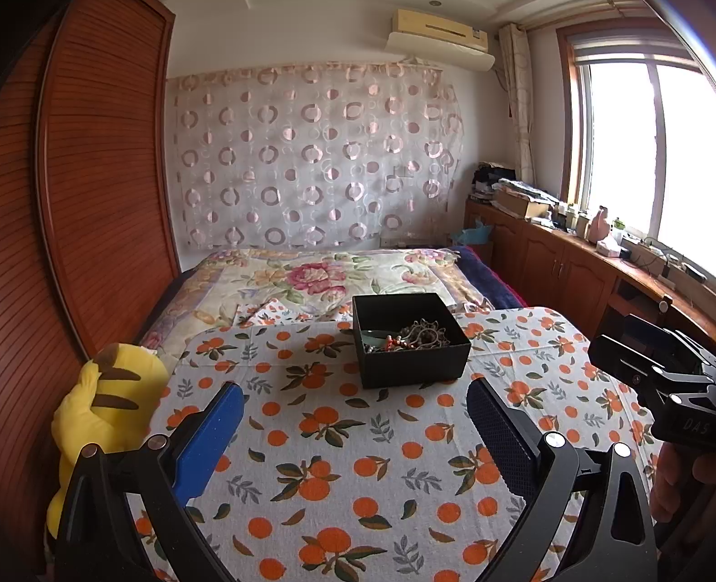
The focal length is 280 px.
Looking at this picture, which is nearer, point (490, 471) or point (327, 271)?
point (490, 471)

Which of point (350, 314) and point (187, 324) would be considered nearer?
point (187, 324)

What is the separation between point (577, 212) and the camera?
4.515 ft

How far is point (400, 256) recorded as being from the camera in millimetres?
1438

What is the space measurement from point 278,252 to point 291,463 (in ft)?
4.34

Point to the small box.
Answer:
(411, 340)

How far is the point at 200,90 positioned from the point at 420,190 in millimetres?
1952

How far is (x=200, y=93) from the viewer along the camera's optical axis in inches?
57.89

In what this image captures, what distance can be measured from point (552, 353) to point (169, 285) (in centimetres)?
137.4

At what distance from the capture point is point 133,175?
738 millimetres

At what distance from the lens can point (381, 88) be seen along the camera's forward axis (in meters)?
1.71

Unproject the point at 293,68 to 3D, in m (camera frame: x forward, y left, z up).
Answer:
(1.542, 0.472, 1.657)

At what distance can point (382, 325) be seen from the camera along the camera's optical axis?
40.9cm

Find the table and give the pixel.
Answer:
(311, 449)

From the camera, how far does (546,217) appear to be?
155.9 centimetres

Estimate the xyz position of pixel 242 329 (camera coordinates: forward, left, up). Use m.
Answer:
(0.415, 0.183, -0.059)

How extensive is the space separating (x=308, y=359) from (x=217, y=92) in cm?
219.7

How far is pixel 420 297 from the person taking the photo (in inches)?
15.93

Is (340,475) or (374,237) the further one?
(374,237)

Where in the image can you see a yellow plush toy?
[107, 404]
